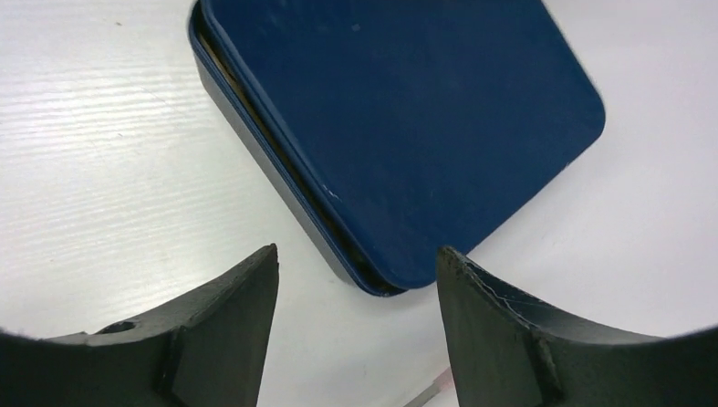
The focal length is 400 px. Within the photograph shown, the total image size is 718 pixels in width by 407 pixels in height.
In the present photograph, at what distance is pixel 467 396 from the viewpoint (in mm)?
99

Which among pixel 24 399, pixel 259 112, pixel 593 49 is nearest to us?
pixel 24 399

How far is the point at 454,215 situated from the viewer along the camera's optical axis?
0.688ft

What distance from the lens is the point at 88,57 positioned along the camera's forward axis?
0.227 meters

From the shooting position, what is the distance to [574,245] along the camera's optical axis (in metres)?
0.310

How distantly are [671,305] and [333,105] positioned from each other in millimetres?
341

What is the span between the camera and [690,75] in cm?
36.1

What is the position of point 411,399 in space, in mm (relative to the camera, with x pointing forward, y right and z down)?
(263, 35, 132)

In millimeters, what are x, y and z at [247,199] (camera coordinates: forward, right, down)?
(245, -69, -2)

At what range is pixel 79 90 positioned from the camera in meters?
0.225

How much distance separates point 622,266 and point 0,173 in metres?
0.431

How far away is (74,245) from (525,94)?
10.64 inches

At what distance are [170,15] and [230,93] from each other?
9.6cm

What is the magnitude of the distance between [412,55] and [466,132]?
0.051 meters

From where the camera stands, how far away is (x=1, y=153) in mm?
212

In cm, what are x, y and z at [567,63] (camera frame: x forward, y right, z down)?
(24.2, 12.9, -8.6)

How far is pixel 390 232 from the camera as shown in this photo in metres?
0.199

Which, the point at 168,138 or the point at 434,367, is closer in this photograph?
the point at 168,138

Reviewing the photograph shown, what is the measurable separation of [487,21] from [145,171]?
0.217 m

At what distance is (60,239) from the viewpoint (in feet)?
0.710

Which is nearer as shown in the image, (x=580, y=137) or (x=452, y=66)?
(x=452, y=66)

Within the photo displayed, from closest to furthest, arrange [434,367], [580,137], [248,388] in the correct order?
[248,388] < [580,137] < [434,367]
